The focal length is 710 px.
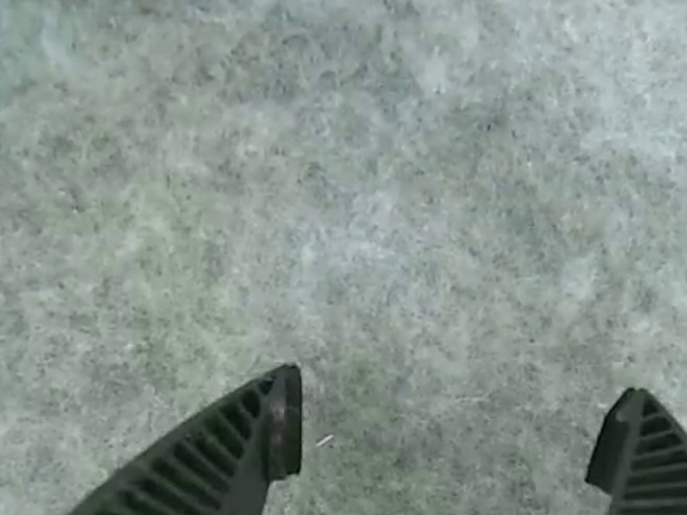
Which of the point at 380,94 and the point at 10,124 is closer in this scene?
the point at 10,124

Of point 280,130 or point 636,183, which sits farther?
point 636,183

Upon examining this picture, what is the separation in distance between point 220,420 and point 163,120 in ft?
0.251

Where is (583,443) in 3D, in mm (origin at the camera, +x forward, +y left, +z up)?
(175, -59, -46)

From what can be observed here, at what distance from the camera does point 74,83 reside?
6.12 inches

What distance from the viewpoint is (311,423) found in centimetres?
16.0

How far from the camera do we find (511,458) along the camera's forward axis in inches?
6.71

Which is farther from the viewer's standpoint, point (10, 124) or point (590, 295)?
point (590, 295)

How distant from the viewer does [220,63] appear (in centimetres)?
16.4

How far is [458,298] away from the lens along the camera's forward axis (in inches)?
6.76

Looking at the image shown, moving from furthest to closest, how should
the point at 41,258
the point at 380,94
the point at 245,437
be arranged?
1. the point at 380,94
2. the point at 41,258
3. the point at 245,437

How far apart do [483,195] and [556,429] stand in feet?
0.197

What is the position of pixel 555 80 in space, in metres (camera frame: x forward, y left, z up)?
(0.184, -0.054, 0.045)

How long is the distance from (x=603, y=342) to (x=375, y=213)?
0.067m

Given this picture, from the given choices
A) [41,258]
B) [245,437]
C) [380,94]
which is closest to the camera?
[245,437]

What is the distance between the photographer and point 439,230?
17.2 centimetres

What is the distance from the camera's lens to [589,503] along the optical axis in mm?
174

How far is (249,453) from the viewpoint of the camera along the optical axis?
0.108m

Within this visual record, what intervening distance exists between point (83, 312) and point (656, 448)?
11.3 cm

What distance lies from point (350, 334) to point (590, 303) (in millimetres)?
63

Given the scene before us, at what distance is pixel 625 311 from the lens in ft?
0.598

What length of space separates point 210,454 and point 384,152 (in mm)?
90

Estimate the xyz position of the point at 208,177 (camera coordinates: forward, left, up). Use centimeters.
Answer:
(16.0, 3.1, 1.8)
